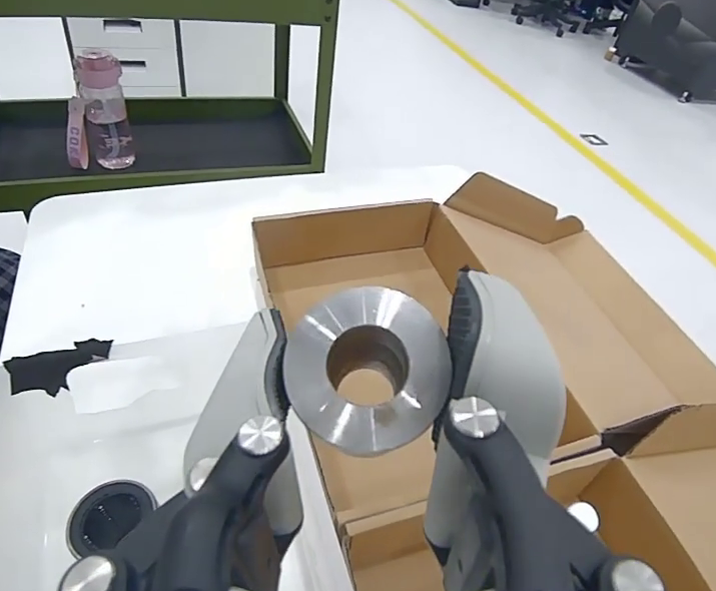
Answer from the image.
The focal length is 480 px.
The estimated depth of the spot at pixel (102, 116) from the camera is 0.96m.
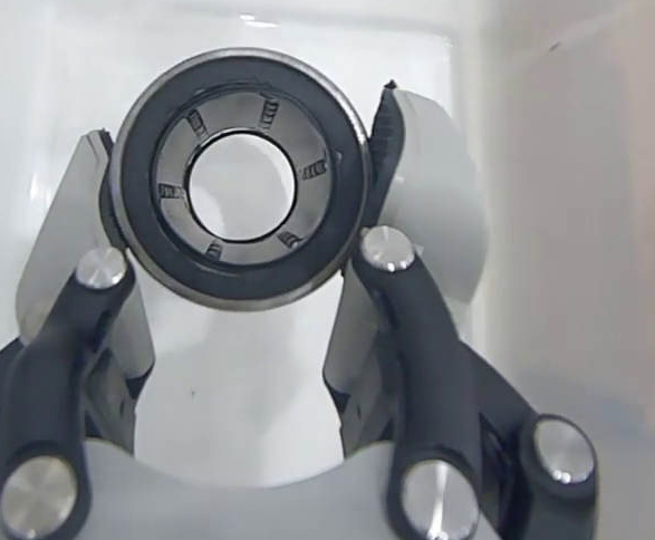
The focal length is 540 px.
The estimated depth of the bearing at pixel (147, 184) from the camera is 0.10m.
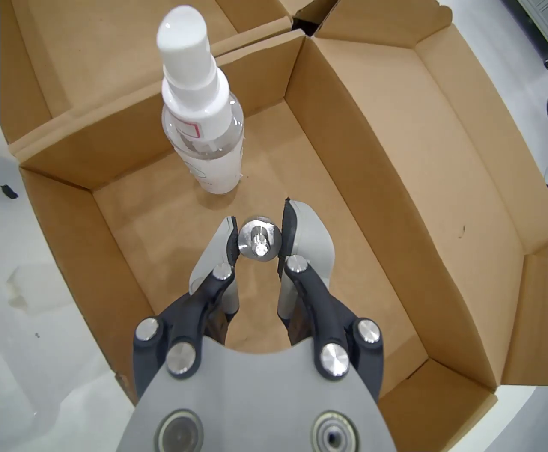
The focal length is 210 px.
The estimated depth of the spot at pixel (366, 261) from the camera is 0.20m.
